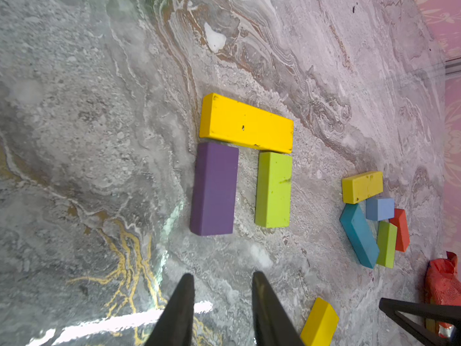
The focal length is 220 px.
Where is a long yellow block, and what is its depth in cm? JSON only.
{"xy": [246, 124], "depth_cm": 17.3}
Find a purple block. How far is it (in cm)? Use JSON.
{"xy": [214, 189], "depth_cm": 15.5}
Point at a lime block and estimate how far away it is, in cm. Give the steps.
Location: (273, 189)
Edge pixels: (256, 189), (291, 191)
Size in the image = sqrt((291 - 256)^2 + (191 - 189)^2) = 35 px
Real size: about 3.2 cm
Distance from the camera = focal length * real size / size in the image = 220 * 3.2 / 35 = 20.1 cm
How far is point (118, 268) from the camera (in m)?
0.132
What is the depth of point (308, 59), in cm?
24.7
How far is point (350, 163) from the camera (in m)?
0.297
